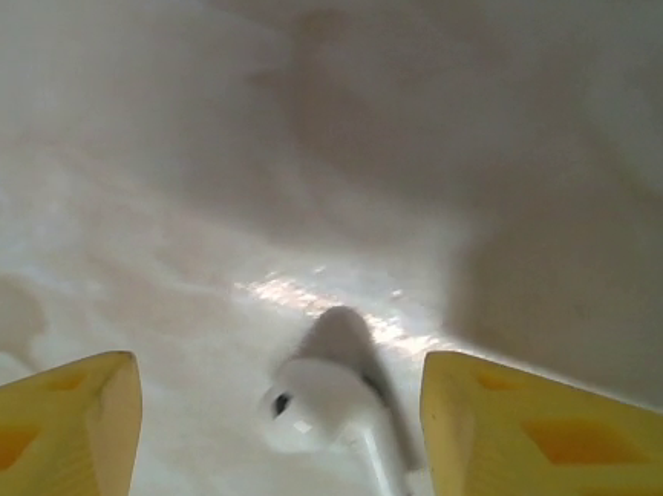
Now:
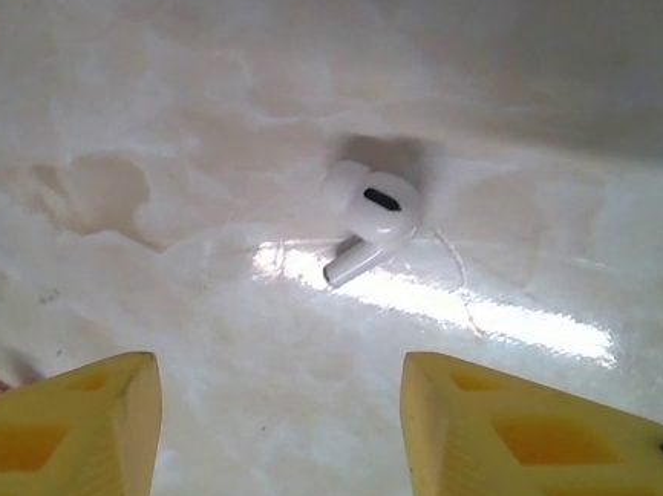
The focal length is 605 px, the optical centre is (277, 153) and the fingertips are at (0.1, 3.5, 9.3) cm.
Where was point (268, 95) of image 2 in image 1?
[180, 257]
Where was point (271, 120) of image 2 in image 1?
[182, 284]
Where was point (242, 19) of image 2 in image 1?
[156, 169]
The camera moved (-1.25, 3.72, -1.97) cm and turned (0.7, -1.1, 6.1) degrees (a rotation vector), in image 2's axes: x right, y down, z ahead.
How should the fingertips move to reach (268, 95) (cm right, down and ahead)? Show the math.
In image 1: (180, 257)
Lens distortion: small
Without the rotation = (180, 257) rotated by (-0.7, 1.1, -6.1) degrees = (204, 273)
Disparity in y = 273 − 95 = 178 px
Pixels from centre = 273 − 153 = 120 px
Depth = (focal length × move down − pixels from centre × move ahead) ÷ disparity = (605 × 3.72 − 120 × (-1.97)) ÷ 178 = (2250.6 − (-236.4)) ÷ 178 = 2487 ÷ 178 = 14.0 cm
Right of the camera = (x − centre x) × depth ÷ focal length = (268 − 277) × 14.0 ÷ 605 = -0.2 cm
Down from the camera = (y − centre y) × depth ÷ focal length = (95 − 153) × 14.0 ÷ 605 = -1.3 cm
From the fingertips = (right, down, depth) − fingertips = (-0.2, -1.3, 14.0) − (0.1, 3.5, 9.3) = (-0.3, -4.8, 4.7) cm
Between the fingers? no
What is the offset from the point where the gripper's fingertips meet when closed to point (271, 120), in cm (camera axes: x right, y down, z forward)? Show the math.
In image 1: (182, 284)
Lens distortion: small
Without the rotation = (182, 284) rotated by (-0.7, 1.1, -6.1) degrees = (208, 300)
Disparity in y = 300 − 120 = 180 px
Pixels from centre = 300 − 153 = 147 px
Depth = (focal length × move down − pixels from centre × move ahead) ÷ disparity = (605 × 3.72 − 147 × (-1.97)) ÷ 180 = (2250.6 − (-289.59)) ÷ 180 = 2540.19 ÷ 180 = 14.1 cm
Right of the camera = (x − centre x) × depth ÷ focal length = (271 − 277) × 14.1 ÷ 605 = -0.1 cm
Down from the camera = (y − centre y) × depth ÷ focal length = (120 − 153) × 14.1 ÷ 605 = -0.8 cm
From the fingertips = (right, down, depth) − fingertips = (-0.1, -0.8, 14.1) − (0.1, 3.5, 9.3) = (-0.2, -4.3, 4.8) cm
Between the fingers? no
